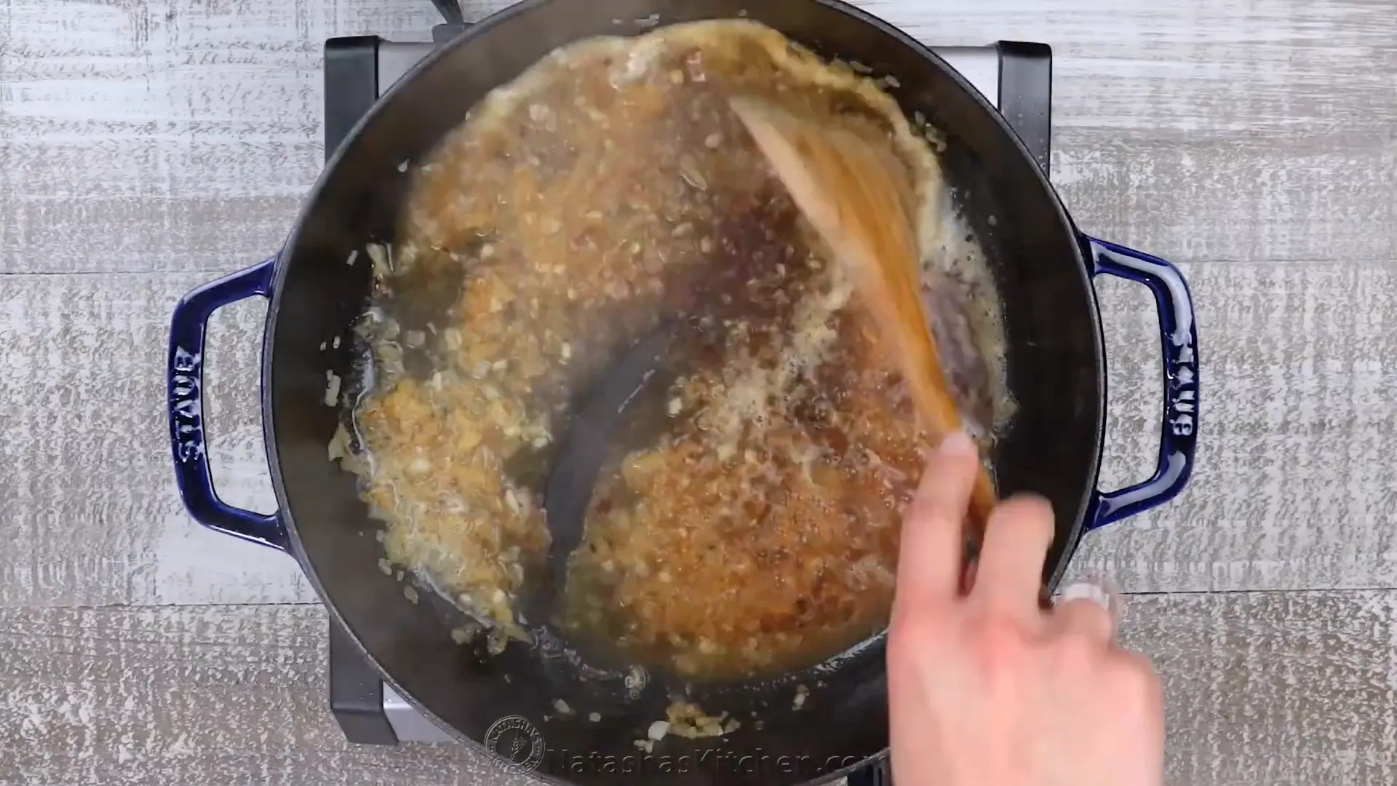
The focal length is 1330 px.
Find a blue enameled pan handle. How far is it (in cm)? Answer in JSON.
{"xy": [194, 406], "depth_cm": 44.3}
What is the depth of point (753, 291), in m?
0.54
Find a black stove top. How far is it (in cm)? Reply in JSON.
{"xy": [391, 62], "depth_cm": 49.4}
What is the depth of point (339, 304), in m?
0.52
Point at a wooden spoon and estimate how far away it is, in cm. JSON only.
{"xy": [864, 244], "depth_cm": 50.3}
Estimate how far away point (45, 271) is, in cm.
55.2
